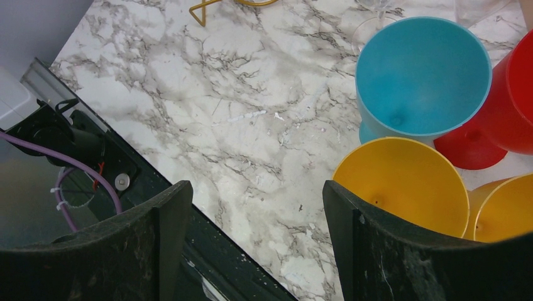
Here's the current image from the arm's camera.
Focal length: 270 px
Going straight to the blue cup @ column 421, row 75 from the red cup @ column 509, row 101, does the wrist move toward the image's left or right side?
left

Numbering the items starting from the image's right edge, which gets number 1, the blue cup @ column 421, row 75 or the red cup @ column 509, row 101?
the red cup

